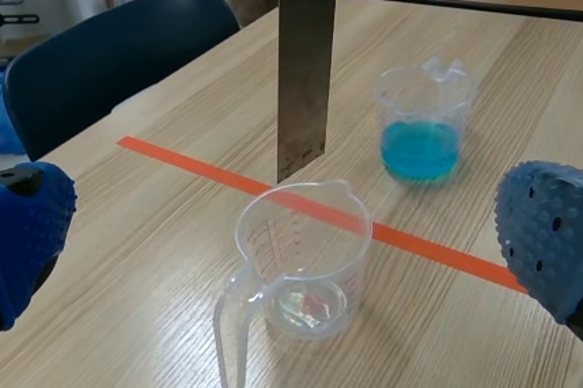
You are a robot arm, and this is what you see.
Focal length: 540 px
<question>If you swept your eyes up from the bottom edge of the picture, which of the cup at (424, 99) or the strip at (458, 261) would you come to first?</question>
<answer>The strip.</answer>
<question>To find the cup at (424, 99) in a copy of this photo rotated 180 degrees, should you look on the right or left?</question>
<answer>Left.</answer>
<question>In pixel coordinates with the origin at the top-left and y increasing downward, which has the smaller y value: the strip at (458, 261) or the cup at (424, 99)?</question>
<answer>The cup.</answer>
